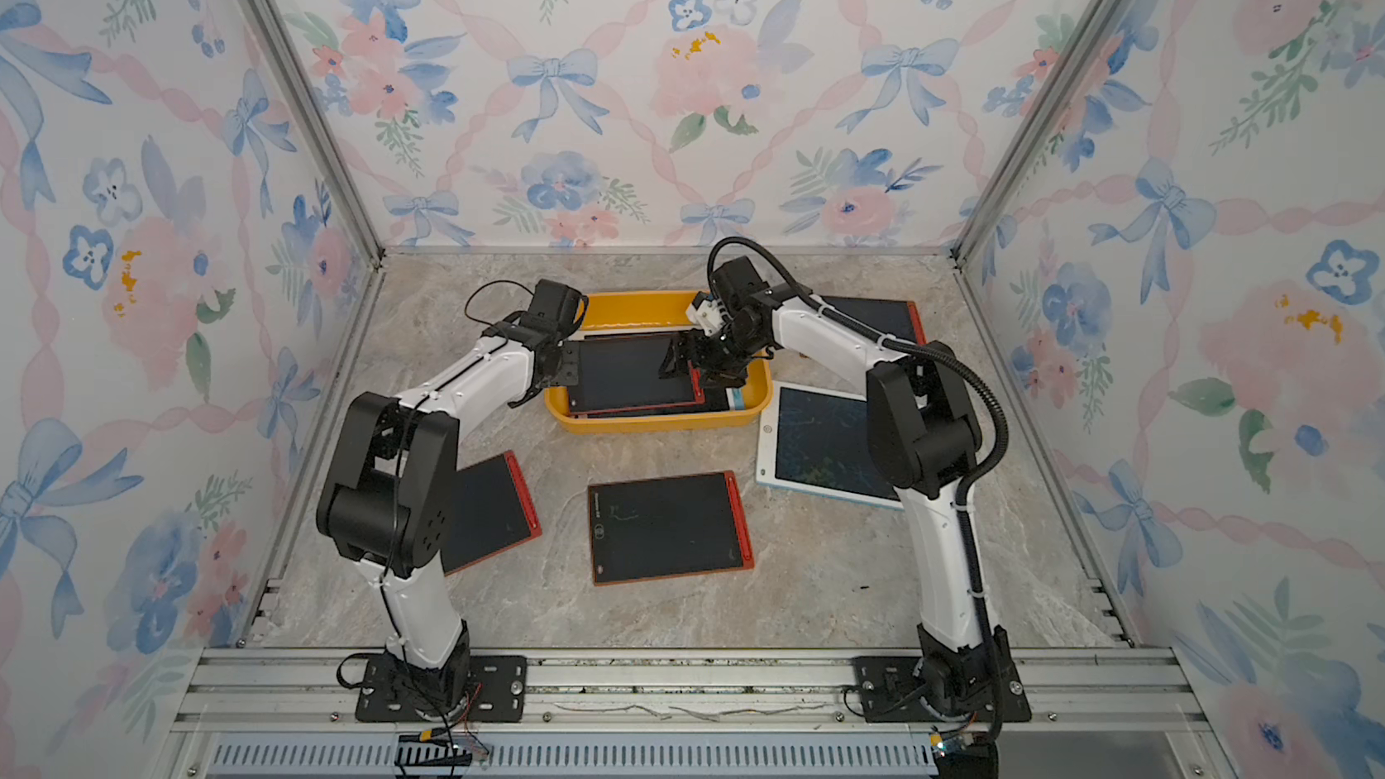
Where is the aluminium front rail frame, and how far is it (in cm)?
(588, 716), 74.4 cm
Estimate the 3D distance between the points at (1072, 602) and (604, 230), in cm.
93.7
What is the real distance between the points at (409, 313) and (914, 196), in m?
0.970
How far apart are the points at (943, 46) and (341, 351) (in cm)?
113.5
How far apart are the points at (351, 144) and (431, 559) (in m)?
0.818
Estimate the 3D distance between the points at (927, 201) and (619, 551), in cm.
85.5
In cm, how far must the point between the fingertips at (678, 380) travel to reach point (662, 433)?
8.8
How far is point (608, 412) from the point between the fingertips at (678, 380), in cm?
12.3
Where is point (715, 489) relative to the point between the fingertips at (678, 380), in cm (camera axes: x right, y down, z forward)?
5.0, 15.4, -7.4
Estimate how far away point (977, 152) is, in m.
1.089
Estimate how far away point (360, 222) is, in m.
1.187
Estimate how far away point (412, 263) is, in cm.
121.9
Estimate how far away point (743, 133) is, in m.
1.069
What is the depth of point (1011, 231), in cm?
112.2
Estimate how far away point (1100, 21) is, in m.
0.877
